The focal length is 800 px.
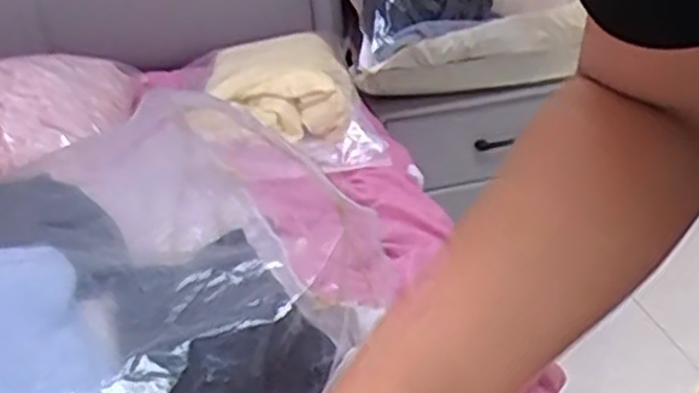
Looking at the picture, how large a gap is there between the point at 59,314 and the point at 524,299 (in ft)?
1.215

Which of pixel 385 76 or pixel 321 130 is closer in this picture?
pixel 321 130

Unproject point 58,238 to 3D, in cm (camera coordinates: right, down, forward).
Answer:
(-23.8, 3.4, 64.8)

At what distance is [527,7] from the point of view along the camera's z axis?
3.902ft

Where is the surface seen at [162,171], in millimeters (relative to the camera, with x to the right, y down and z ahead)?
(-198, -26, 838)

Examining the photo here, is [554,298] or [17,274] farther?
[17,274]

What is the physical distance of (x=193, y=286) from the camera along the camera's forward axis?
1.913 ft

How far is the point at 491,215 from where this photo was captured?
357mm

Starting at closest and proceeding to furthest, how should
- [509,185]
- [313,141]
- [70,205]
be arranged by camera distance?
[509,185] < [70,205] < [313,141]

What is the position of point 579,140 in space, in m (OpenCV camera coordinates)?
(0.105, -0.026, 0.371)

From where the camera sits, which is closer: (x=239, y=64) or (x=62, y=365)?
(x=62, y=365)

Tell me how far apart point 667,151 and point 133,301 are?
0.376 m

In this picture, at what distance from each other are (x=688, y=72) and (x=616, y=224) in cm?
7.6

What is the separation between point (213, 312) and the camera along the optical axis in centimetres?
56.7

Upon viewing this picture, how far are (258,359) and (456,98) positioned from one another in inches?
33.20

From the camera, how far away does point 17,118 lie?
928 mm

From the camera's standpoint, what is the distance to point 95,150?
2.521 ft

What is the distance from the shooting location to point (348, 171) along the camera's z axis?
986 mm

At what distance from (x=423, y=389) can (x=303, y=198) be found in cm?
65.0

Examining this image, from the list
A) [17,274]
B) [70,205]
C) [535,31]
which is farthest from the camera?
[535,31]

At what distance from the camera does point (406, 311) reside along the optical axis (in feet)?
1.087

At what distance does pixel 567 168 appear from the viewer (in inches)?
14.46

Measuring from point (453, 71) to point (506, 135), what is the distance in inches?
5.69
